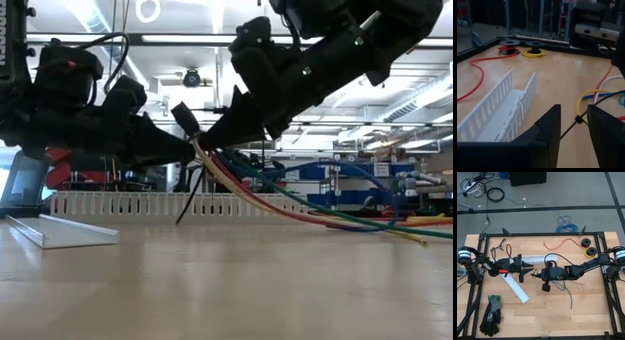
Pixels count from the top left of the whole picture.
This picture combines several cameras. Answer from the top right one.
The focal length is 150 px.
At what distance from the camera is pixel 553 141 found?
68 millimetres

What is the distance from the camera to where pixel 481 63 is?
0.436 metres

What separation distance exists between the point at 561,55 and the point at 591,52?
117 mm

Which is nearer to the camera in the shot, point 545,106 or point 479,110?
point 479,110

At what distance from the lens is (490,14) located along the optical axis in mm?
3867

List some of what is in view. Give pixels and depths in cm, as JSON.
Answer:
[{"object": "slotted channel", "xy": [500, 109], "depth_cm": 26.4}]

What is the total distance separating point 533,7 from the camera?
327.5 cm

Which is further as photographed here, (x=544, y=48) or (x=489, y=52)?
(x=544, y=48)

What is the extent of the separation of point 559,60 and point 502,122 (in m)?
0.311

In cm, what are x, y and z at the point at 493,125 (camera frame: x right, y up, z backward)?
(-6.9, -6.1, -23.1)

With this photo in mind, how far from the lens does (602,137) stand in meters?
0.073

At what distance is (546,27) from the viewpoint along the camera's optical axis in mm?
3383

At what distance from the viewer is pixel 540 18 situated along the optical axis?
2508mm

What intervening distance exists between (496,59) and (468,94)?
20.2 cm

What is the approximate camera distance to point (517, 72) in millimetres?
401

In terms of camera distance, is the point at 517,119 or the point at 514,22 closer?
the point at 517,119

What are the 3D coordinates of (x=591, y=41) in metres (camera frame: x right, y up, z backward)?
(0.062, 0.052, -0.178)

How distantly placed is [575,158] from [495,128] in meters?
0.119
